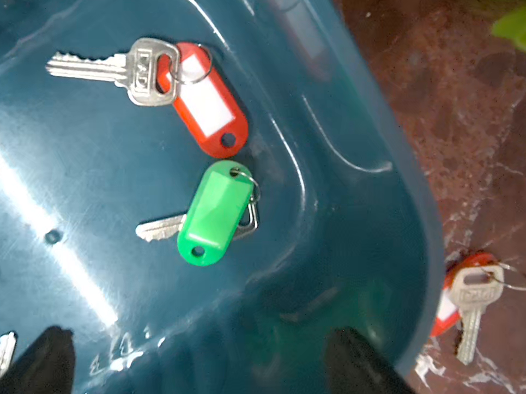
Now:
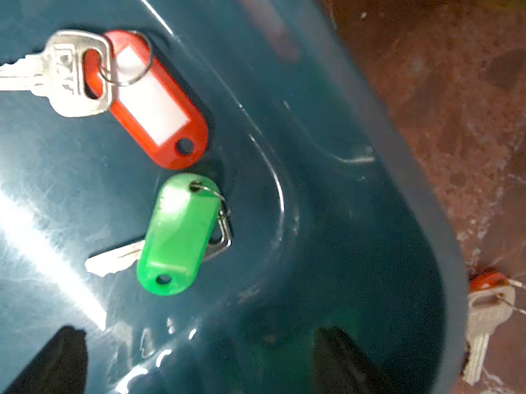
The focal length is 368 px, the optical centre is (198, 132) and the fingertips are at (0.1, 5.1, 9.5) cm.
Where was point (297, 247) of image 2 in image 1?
[313, 236]
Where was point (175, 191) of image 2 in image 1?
[217, 175]
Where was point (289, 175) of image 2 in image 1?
[311, 173]
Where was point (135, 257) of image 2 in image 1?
[177, 228]
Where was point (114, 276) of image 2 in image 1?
[158, 243]
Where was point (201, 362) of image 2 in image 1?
[224, 330]
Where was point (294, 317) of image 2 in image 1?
[308, 300]
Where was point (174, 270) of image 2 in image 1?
[207, 243]
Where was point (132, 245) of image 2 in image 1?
[175, 218]
